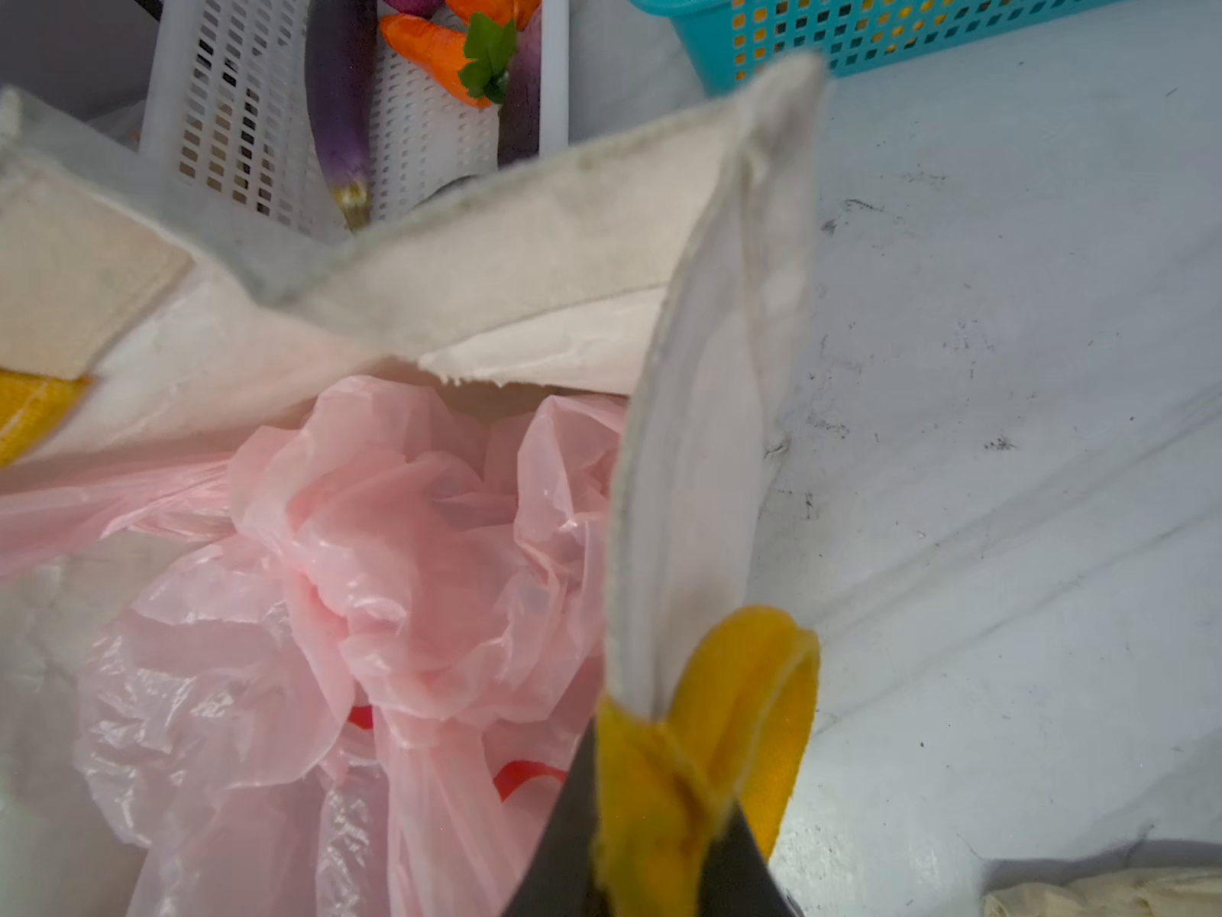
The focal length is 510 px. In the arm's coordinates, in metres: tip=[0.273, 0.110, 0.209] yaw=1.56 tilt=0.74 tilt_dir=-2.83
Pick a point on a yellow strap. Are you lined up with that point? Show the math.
Yellow strap: pixel (675, 769)
Spot straight below the gripper: (734, 627)
Error right in the image ≈ 0.015 m, ignoring height (the point only appears left of the landing spot because of the viewpoint)
Error up in the image ≈ 0.007 m, ignoring height (the point only appears below the landing spot because of the viewpoint)
Image right, in the arm's axes = (cos(yaw), sin(yaw)) = (cos(1.56), sin(1.56)) = (0.011, 1.000)
Image up, in the arm's axes = (-sin(yaw), cos(yaw)) = (-1.000, 0.011)
Move = error right · image right + error up · image up = 0.015 · (0.011, 1.000) + 0.007 · (-1.000, 0.011) = (-0.007, 0.015) m
New position = tip + move = (0.273, 0.110) + (-0.007, 0.015) = (0.266, 0.125) m
Length of the move = √((-0.007)² + 0.015²) = 0.017 m
Lined up (within 0.02 m)? 0.017 < 0.02, so yes
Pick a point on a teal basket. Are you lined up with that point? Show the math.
Teal basket: pixel (736, 33)
Spot straight below the gripper: (734, 627)
Error right in the image ≈ 0.022 m
Error up in the image ≈ 0.276 m
Image right, in the arm's axes = (cos(yaw), sin(yaw)) = (cos(1.56), sin(1.56)) = (0.011, 1.000)
Image up, in the arm's axes = (-sin(yaw), cos(yaw)) = (-1.000, 0.011)
Move = error right · image right + error up · image up = 0.022 · (0.011, 1.000) + 0.276 · (-1.000, 0.011) = (-0.276, 0.025) m
New position = tip + move = (0.273, 0.110) + (-0.276, 0.025) = (-0.003, 0.135) m
Length of the move = √((-0.276)² + 0.025²) = 0.277 m
Lined up (within 0.02 m)? 0.277 ≥ 0.02, so no
